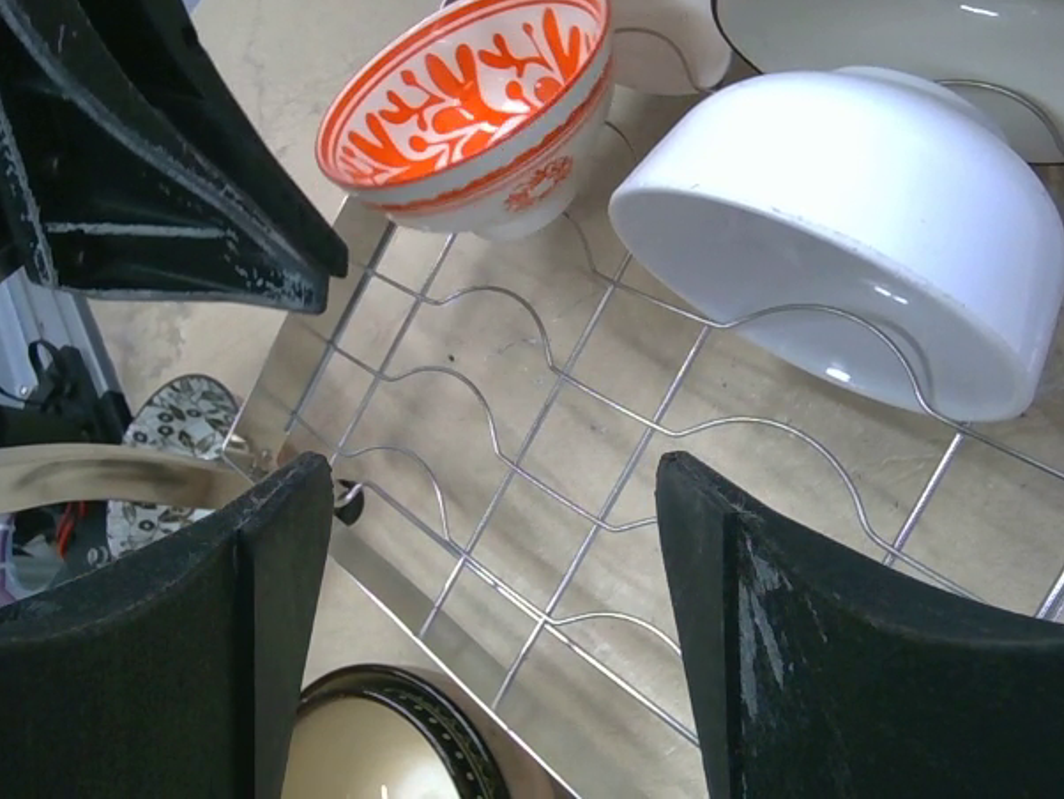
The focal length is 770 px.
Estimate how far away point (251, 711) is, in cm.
10.1
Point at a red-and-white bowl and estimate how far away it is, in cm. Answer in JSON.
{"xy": [463, 119], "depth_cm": 30.2}
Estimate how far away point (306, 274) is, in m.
0.228
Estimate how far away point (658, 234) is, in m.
0.221
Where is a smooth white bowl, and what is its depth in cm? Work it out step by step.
Location: (833, 190)
Endpoints: (667, 137), (1061, 300)
Span in pixels = √((1061 − 667)² + (300 − 137)²) = 426 px
Real span ≈ 10.4 cm
Distance = focal length × real span ÷ span in pixels = 770 × 10.4 ÷ 426 = 18.8 cm
